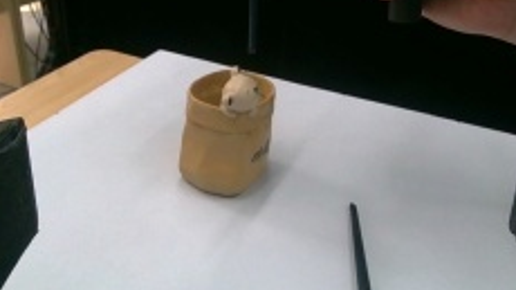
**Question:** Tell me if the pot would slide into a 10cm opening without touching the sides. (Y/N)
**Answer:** Y

